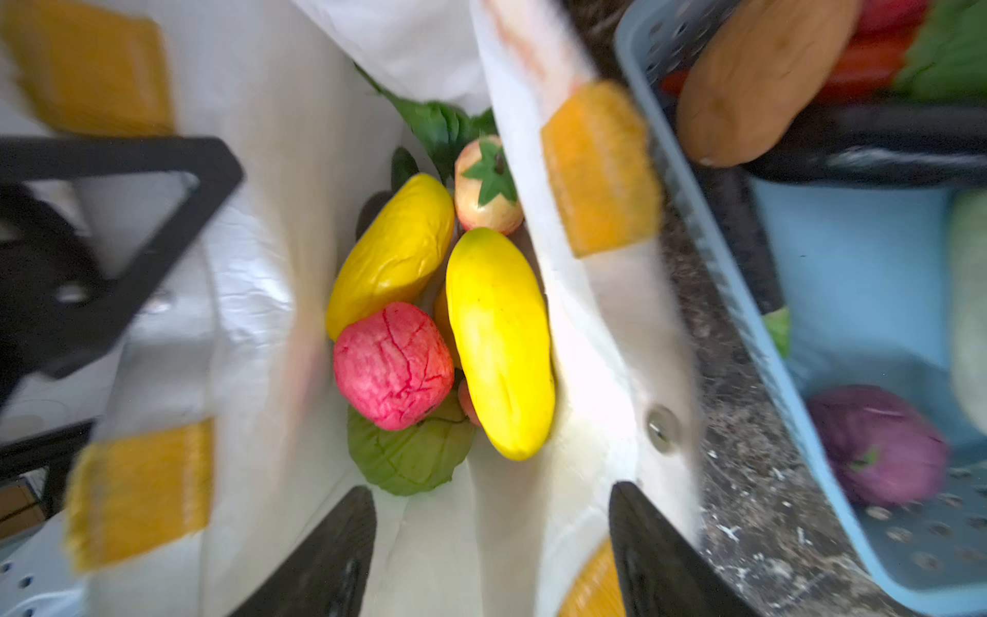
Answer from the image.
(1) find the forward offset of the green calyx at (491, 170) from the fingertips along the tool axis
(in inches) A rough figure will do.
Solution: To be level with the green calyx at (491, 170), the gripper must still advance 6 in.
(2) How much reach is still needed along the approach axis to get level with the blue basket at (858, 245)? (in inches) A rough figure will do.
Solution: The forward distance from the fingertips along the gripper's pointing direction to the blue basket at (858, 245) is 6 in.
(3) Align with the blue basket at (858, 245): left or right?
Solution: To reach the blue basket at (858, 245), the hand has to go right.
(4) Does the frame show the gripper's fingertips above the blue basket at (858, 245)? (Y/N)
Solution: N.
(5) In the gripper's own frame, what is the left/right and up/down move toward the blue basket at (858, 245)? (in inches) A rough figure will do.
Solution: The alignment correction needed for the blue basket at (858, 245) in gripper coordinates is 9 in to the right and 1 in up.
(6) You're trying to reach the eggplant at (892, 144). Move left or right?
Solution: Relative to the gripper, the eggplant at (892, 144) is on the right.
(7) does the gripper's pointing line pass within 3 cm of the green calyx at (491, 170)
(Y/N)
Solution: N
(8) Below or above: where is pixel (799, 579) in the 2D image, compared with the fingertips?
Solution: Pixel (799, 579) appears below the fingertips in the 2D image.
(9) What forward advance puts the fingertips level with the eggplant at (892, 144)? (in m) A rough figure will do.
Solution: The approach-axis offset between the TCP and the eggplant at (892, 144) is 0.12 m.
